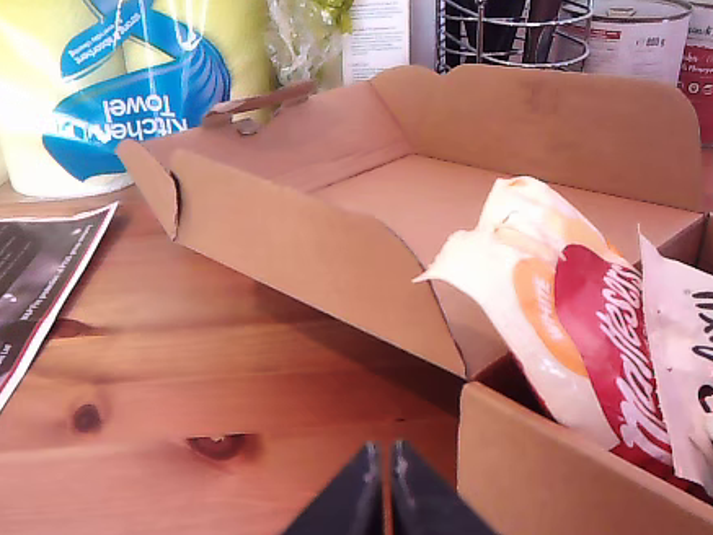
The cream bags at x=612, y=348 and the box at x=594, y=527 are 0.059 m apart.
The depth gap between the cream bags at x=612, y=348 and the farther yellow-green-blue towel pack at x=38, y=53 is 0.271 m.
Relative to the camera, the surface at x=196, y=229 sits at a depth of 0.357 m.
The surface at x=196, y=229 and the yellow-green-blue towel pack at x=38, y=53 sit about 0.250 m from each other.
